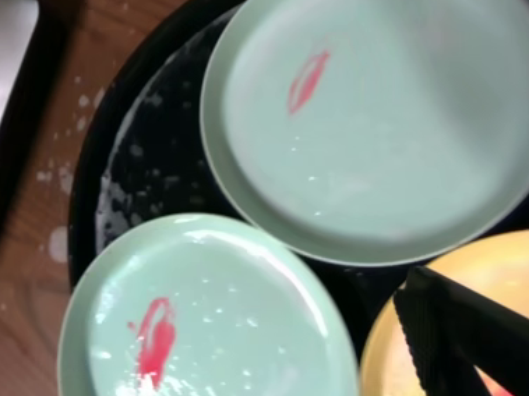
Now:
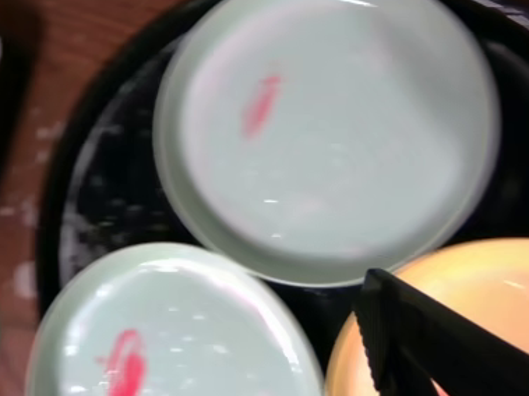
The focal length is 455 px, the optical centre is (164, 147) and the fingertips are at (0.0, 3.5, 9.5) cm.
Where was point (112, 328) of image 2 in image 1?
[144, 296]
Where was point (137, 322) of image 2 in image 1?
[169, 291]
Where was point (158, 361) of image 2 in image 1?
[189, 330]
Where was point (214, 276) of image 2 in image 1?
[249, 250]
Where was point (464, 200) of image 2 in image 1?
[521, 189]
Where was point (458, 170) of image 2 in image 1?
[516, 157]
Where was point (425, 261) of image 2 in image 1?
[474, 247]
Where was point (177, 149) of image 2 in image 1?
[220, 123]
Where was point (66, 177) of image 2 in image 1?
[106, 147]
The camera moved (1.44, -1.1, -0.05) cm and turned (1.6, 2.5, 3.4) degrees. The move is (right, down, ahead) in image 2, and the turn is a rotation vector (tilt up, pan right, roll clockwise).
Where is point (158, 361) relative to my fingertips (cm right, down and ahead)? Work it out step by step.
Same point in image 1: (189, 330)
Lens distortion: small
Without the rotation = (189, 330) rotated by (-1.6, -2.5, -3.4) degrees = (181, 343)
Shift in x = 181 - 158 = 23 px
Pixels from centre = 181 - 164 = 17 px
Depth = (focal length * move right - pixels from centre * move ahead) / shift = (455 * 1.44 - 17 * (-0.05)) / 23 = (655.2 - (-0.85)) / 23 = 656.05 / 23 = 28.5 cm
Right of the camera ≈ -0.4 cm
Down from the camera ≈ 13.6 cm
From the fingertips = (right, down, depth) - fingertips = (-0.4, 13.6, 28.5) - (0.0, 3.5, 9.5) = (-0.4, 10.1, 19.0) cm
Between the fingers? no
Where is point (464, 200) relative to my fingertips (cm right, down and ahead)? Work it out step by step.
Same point in image 1: (521, 189)
Lens distortion: small
Without the rotation = (521, 189) rotated by (-1.6, -2.5, -3.4) degrees = (493, 180)
Shift in x = 493 - 464 = 29 px
Pixels from centre = 493 - 164 = 329 px
Depth = (focal length * move right - pixels from centre * move ahead) / shift = (455 * 1.44 - 329 * (-0.05)) / 29 = (655.2 - (-16.45)) / 29 = 671.65 / 29 = 23.2 cm
Right of the camera ≈ 15.5 cm
Down from the camera ≈ 2.7 cm
From the fingertips = (right, down, depth) - fingertips = (15.5, 2.7, 23.2) - (0.0, 3.5, 9.5) = (15.5, -0.8, 13.7) cm
Between the fingers? no
